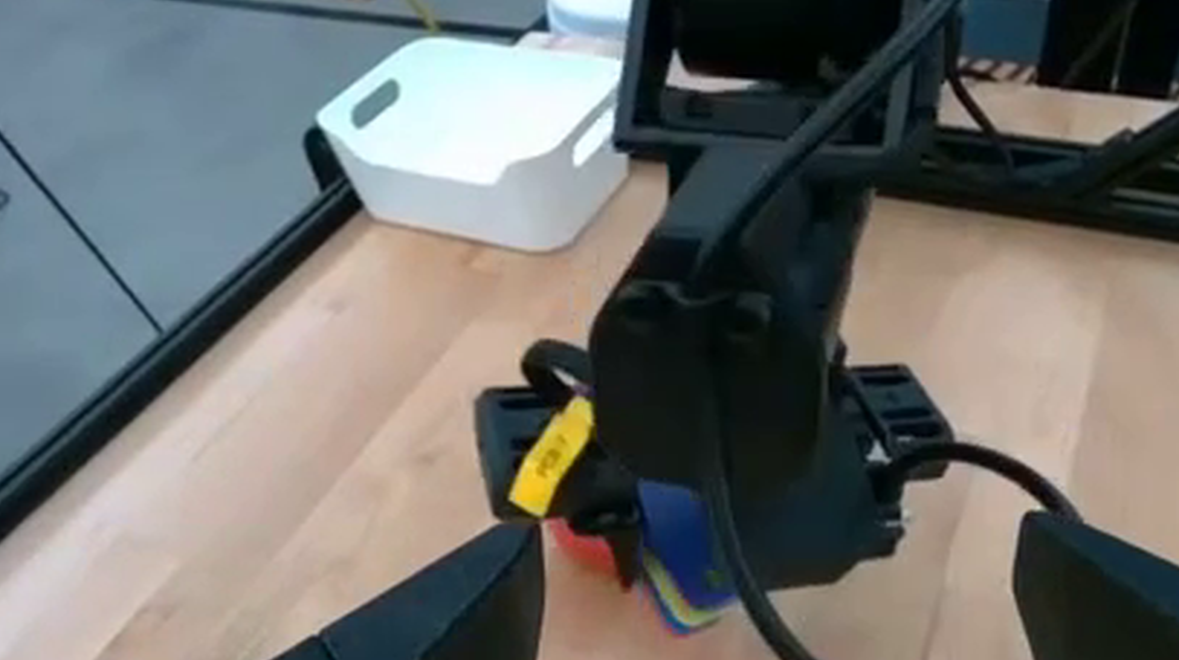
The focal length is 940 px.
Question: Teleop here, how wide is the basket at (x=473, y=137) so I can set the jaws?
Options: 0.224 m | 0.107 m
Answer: 0.224 m

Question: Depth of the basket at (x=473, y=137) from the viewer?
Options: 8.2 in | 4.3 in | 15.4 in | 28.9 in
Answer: 28.9 in

